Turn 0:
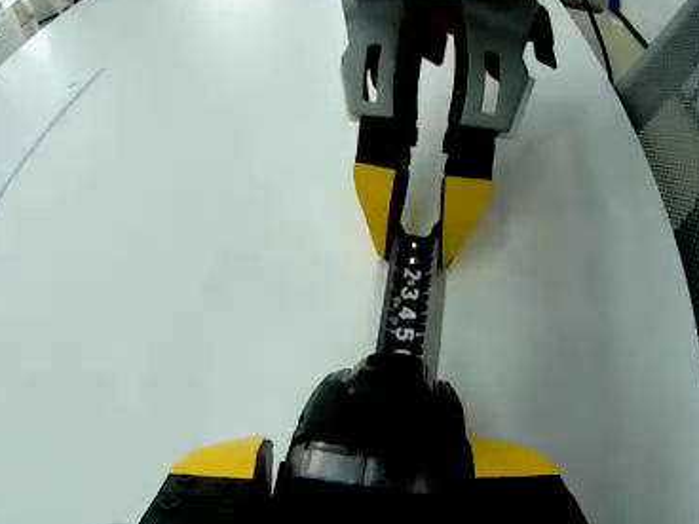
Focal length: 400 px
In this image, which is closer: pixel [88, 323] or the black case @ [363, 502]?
The black case @ [363, 502]

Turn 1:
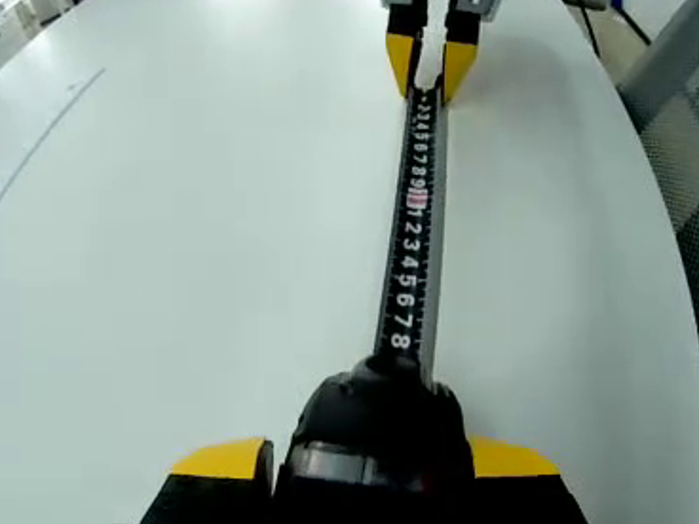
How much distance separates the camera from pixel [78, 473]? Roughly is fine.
About 16 cm

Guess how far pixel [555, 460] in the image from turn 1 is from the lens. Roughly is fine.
About 14 cm

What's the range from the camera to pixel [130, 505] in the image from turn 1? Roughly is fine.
About 15 cm

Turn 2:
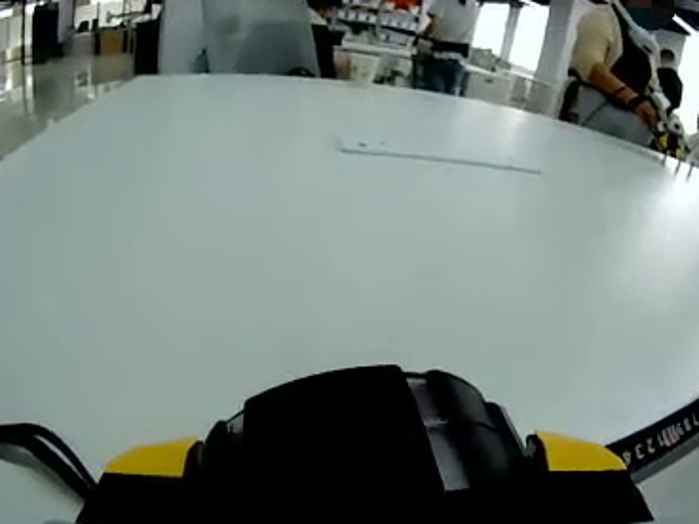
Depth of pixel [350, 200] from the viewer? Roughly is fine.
About 36 cm

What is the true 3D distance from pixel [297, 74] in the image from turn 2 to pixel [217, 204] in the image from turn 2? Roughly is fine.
About 106 cm

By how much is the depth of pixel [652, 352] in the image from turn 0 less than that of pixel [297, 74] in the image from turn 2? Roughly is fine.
105 cm

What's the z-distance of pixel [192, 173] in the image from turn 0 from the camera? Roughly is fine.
About 26 cm

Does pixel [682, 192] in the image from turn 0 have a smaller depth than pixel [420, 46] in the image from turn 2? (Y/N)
Y

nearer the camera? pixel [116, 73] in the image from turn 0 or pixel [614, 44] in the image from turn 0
Pixel [116, 73] in the image from turn 0

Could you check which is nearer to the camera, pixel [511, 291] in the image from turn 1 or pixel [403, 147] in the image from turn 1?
Pixel [511, 291] in the image from turn 1

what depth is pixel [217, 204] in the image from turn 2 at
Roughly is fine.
About 32 cm

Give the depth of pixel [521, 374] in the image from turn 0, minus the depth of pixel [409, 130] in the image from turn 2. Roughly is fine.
-44 cm

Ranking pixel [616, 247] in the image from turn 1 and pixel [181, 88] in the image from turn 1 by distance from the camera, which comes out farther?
Pixel [181, 88] in the image from turn 1

